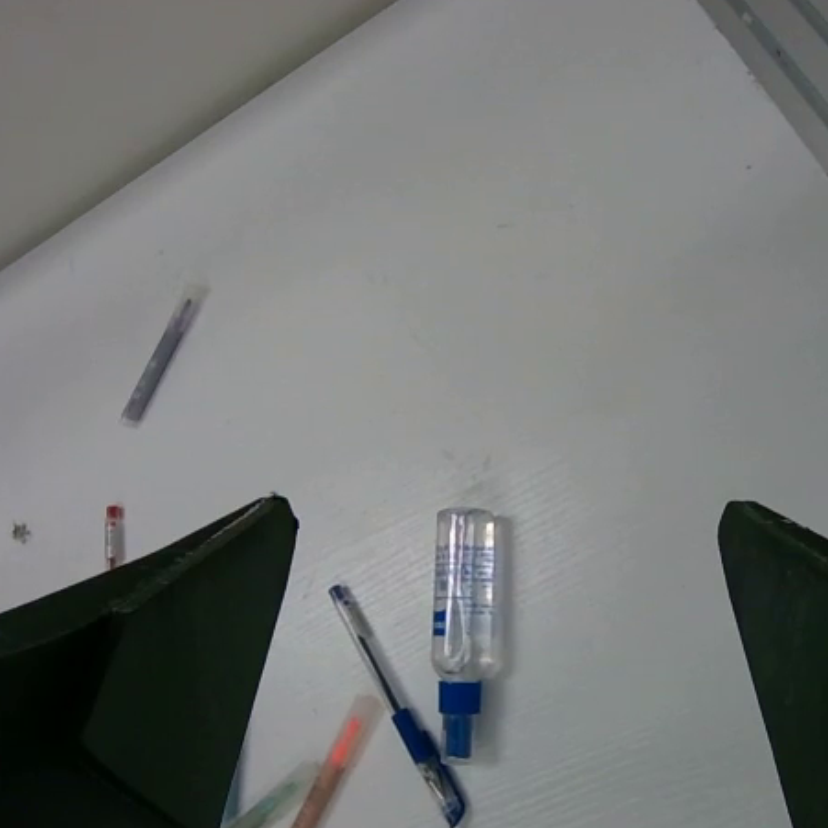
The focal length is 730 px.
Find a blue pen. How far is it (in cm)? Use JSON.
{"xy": [425, 755], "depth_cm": 38.6}
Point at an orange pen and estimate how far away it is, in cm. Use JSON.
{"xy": [364, 711], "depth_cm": 41.1}
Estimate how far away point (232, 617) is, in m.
0.119
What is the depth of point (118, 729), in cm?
8.6
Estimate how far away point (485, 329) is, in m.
0.454
